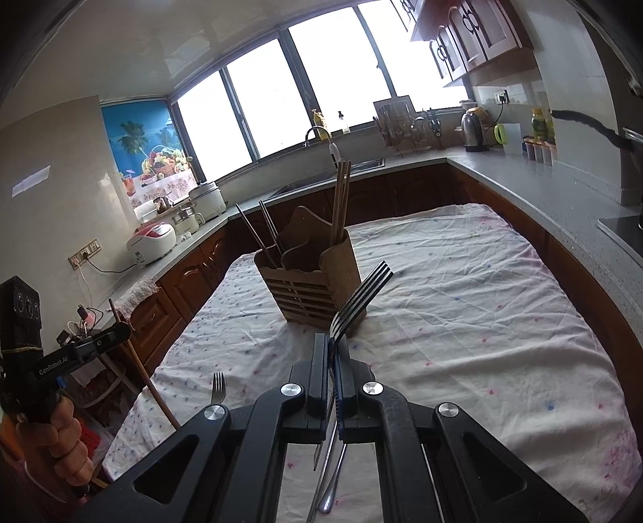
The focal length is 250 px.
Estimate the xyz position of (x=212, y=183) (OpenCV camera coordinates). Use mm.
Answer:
(-931, -752, 1772)

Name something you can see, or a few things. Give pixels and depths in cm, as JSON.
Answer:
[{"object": "fork", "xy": [360, 299], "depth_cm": 11.4}, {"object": "holder", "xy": [311, 281], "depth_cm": 33.6}]

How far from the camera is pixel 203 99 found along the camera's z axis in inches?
68.90

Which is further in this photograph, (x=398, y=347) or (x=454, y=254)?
(x=454, y=254)

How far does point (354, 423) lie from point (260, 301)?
49.6 centimetres

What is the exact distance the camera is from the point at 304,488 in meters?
0.184

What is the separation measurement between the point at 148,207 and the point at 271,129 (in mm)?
1236

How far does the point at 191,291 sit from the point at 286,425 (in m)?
1.365

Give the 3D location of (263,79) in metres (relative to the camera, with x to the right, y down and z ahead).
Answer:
(-0.561, -1.723, 1.620)

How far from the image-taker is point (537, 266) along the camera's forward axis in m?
0.317

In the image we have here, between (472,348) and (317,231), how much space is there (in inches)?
10.71

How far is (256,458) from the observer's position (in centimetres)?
4.9

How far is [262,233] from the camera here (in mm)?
1589

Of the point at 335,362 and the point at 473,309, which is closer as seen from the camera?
the point at 335,362

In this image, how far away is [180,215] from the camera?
4.944 feet

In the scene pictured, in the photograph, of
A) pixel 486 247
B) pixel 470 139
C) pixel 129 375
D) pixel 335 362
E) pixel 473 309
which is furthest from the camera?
pixel 470 139

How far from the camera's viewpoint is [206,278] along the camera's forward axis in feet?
4.419

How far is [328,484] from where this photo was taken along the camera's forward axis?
0.183m
